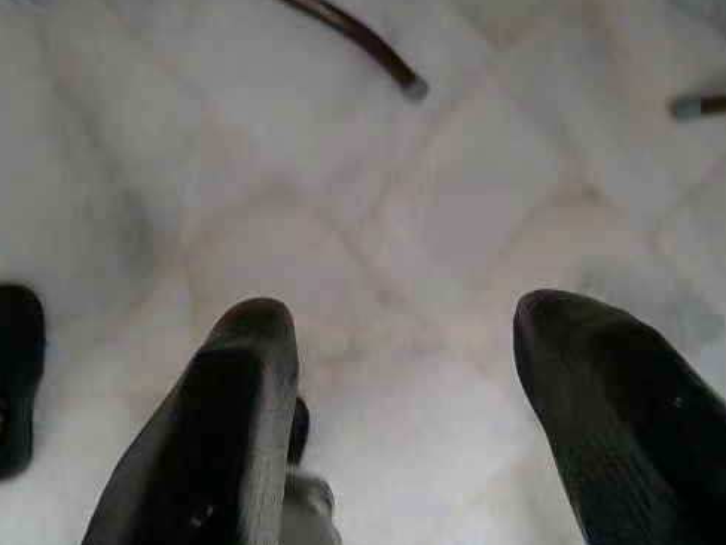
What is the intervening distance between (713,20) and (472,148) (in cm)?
43.4

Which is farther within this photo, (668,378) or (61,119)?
(61,119)

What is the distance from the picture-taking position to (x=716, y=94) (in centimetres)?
79.8

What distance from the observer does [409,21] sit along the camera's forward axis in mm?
710

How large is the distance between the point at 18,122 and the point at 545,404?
0.69 metres

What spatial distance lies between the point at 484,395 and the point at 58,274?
47.5cm

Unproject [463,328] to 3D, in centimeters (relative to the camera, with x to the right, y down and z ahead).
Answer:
(11.1, 6.2, 67.5)

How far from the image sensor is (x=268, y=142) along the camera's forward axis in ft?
2.19

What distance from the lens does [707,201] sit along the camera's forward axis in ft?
2.45

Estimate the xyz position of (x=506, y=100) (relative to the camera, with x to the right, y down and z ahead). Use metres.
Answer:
(0.169, -0.203, 0.717)

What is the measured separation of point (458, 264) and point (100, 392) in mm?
408

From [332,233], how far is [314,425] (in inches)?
8.21

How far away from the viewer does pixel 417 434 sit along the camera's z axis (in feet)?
2.16

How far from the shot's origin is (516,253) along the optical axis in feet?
2.27

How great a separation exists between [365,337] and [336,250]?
3.92 inches

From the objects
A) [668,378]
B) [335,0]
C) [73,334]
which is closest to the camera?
[668,378]

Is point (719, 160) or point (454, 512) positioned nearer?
point (454, 512)

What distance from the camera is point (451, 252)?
2.238 ft

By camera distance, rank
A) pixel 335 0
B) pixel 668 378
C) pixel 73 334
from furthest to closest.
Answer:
1. pixel 335 0
2. pixel 73 334
3. pixel 668 378

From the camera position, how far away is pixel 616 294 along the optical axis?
0.71 meters

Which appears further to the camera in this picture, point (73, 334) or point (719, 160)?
point (719, 160)

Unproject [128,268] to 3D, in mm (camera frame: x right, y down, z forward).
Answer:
(-249, -4, 632)

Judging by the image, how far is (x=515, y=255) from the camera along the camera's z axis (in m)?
0.69
